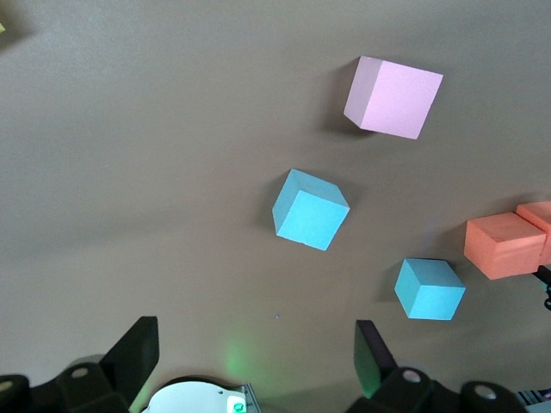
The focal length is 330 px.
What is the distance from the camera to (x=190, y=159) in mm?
372

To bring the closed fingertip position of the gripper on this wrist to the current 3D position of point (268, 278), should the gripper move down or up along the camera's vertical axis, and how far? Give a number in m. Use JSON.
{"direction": "down", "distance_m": 0.033}

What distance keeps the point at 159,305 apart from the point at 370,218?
12.42 inches

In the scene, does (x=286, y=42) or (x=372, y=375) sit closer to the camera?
(x=372, y=375)

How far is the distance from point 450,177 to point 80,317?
1.749ft

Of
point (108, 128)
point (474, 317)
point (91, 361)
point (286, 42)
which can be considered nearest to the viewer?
point (286, 42)

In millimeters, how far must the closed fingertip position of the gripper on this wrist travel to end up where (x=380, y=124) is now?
228

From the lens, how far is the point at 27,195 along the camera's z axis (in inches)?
14.70

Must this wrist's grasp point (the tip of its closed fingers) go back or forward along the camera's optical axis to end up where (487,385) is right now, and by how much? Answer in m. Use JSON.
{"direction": "back", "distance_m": 0.068}

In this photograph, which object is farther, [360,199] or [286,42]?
[360,199]

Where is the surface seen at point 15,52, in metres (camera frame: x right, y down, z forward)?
(-0.241, -0.146, 0.306)

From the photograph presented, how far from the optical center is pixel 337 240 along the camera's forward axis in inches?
17.55

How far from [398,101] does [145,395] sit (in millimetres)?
595

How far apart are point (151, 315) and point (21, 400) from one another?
0.409 meters

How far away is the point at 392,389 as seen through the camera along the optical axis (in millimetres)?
98

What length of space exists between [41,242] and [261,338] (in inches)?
13.04

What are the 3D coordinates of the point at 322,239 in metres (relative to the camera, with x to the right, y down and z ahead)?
(0.049, 0.033, 0.370)

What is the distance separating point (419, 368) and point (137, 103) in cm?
62.2

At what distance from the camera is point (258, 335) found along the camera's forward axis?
20.47 inches

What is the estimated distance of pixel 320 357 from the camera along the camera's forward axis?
56.0 centimetres

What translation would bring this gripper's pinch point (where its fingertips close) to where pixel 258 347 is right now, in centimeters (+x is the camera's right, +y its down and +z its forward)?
(-2.1, 15.7, 36.9)

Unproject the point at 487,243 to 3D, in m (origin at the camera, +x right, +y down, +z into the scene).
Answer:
(0.264, 0.041, 0.417)

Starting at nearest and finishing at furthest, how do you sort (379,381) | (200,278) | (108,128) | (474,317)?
(379,381) < (108,128) < (200,278) < (474,317)

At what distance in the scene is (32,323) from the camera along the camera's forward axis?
1.520 feet

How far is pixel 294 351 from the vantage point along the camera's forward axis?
1.792 feet

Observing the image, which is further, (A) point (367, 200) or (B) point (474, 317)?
(B) point (474, 317)

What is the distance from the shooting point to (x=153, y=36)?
310mm
